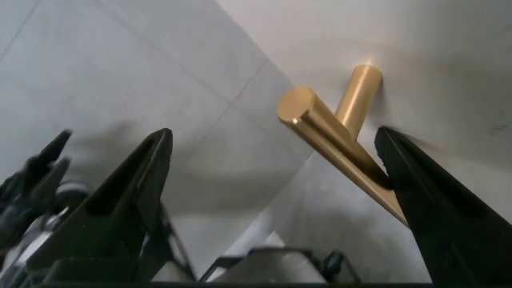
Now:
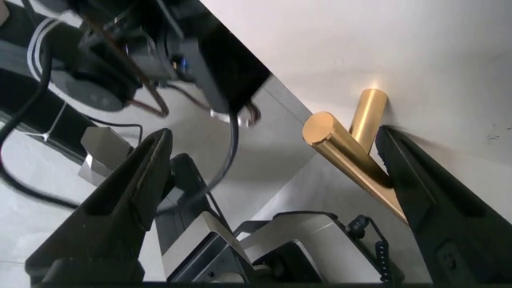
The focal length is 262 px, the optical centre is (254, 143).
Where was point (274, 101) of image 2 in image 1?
[247, 130]
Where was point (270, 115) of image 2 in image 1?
[243, 144]
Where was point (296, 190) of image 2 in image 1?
[274, 217]
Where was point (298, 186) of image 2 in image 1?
[275, 212]
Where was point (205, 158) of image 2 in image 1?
[176, 190]
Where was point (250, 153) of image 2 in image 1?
[225, 182]
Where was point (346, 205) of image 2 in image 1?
[323, 232]
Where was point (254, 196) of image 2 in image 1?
[230, 224]
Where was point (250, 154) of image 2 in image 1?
[224, 183]
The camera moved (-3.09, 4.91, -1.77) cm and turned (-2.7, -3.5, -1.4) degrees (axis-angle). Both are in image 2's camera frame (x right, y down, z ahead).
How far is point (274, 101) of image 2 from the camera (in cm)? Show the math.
Match in image 1: (247, 130)
Lens distortion: small
Corrected for the turn = (247, 130) rotated by (2.7, 3.5, 1.4) degrees = (263, 118)
Disparity in y = 118 - 101 = 17 px
Pixels from centre = 118 - 143 = -25 px
Depth = (focal length * move down - pixels from centre * move ahead) / disparity = (262 * 4.91 - (-25) * (-1.77)) / 17 = (1286.42 - 44.25) / 17 = 1242.17 / 17 = 73.1 cm
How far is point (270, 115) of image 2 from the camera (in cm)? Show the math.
Match in image 1: (243, 144)
Lens distortion: small
Corrected for the turn = (243, 144) rotated by (2.7, 3.5, 1.4) degrees = (259, 132)
Disparity in y = 132 - 115 = 17 px
Pixels from centre = 132 - 143 = -11 px
Depth = (focal length * move down - pixels from centre * move ahead) / disparity = (262 * 4.91 - (-11) * (-1.77)) / 17 = (1286.42 - 19.47) / 17 = 1266.95 / 17 = 74.5 cm
